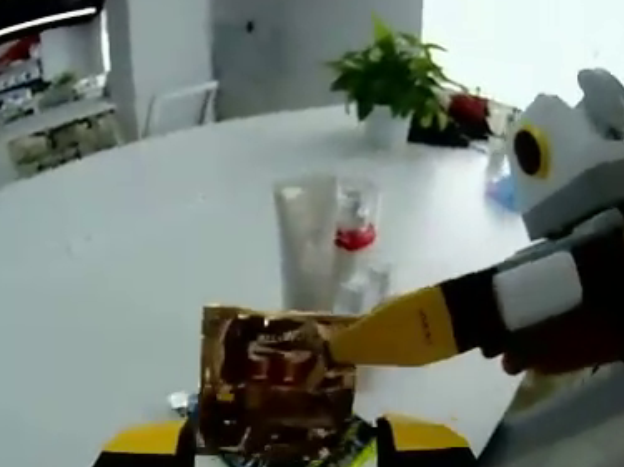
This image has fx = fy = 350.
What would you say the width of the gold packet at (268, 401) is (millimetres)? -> 62 mm
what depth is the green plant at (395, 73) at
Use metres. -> 0.809 m
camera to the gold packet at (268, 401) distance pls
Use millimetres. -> 130 mm
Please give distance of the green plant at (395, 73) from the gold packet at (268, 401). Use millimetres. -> 959 mm
